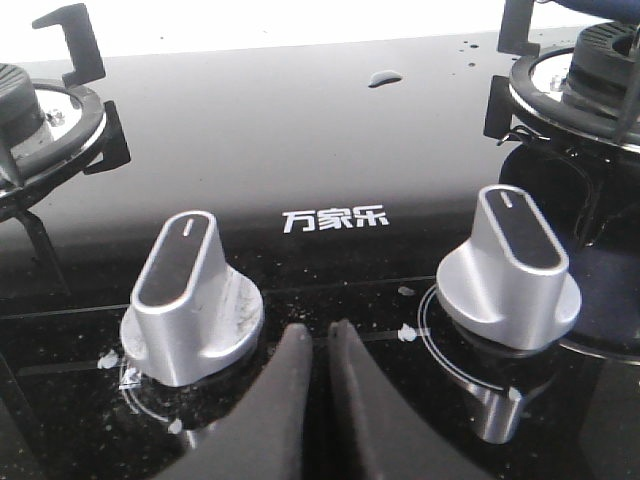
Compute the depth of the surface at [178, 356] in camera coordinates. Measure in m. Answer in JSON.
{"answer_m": 0.131}
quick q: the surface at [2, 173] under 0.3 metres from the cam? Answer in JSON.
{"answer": true}
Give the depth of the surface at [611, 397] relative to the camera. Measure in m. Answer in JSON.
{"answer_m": 0.145}
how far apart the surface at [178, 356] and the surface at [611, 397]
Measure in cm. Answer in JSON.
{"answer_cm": 12.4}
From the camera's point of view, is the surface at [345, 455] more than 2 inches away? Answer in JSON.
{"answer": true}
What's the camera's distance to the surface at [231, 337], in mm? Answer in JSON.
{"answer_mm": 140}
